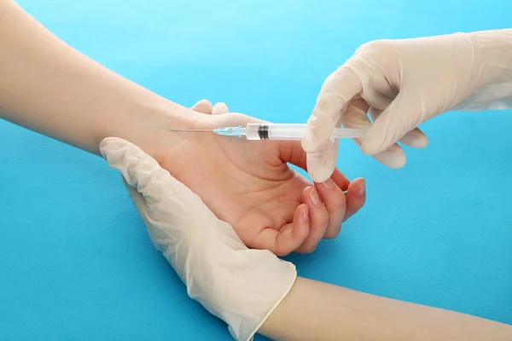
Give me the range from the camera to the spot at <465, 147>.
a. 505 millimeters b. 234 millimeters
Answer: a
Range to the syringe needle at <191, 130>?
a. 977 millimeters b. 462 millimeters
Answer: b
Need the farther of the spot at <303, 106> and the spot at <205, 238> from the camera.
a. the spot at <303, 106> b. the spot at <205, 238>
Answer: a
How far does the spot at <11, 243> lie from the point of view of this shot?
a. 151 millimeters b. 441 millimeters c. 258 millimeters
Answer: b
